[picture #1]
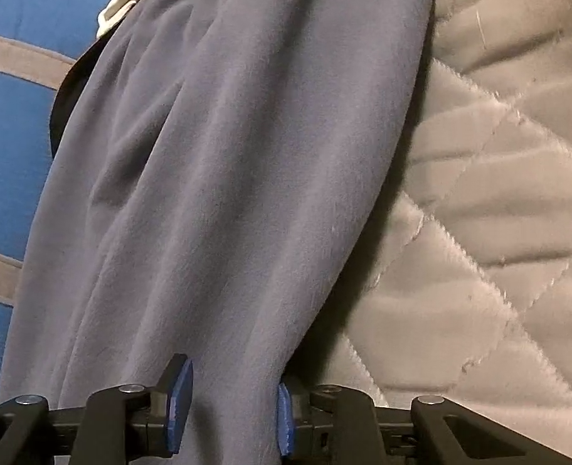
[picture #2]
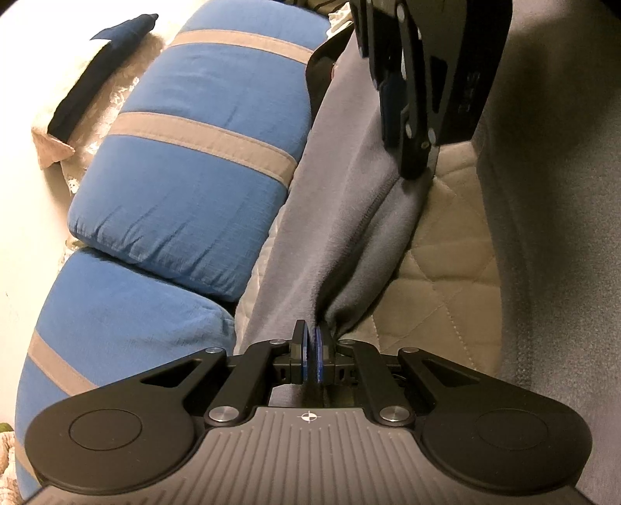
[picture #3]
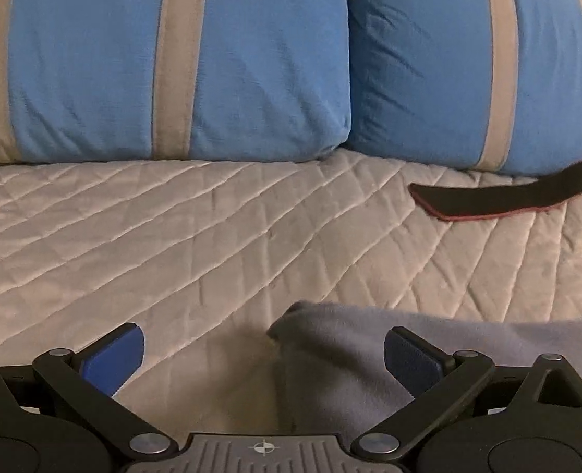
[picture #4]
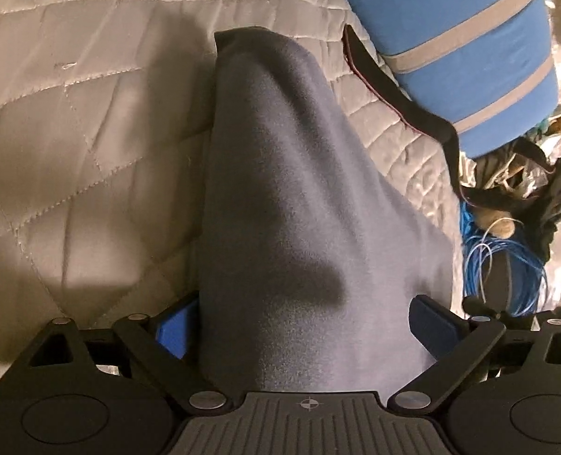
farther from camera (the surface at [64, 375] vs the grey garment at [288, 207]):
grey garment at [288, 207]
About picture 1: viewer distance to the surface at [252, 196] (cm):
16.3
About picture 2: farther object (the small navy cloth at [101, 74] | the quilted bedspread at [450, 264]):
small navy cloth
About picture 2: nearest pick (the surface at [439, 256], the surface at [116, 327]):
surface at [439, 256]
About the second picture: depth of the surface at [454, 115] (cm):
9.0
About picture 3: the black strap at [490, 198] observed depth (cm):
40.8
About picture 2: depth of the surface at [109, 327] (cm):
31.1
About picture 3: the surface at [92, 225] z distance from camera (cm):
31.0
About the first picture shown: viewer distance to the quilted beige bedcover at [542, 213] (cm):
11.3
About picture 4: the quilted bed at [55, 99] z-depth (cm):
10.9
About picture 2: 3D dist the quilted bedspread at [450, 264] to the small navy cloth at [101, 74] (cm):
67.6
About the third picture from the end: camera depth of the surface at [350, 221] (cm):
16.4
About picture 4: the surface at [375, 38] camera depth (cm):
42.7
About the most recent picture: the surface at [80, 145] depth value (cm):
11.7
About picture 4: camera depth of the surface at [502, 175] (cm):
69.4
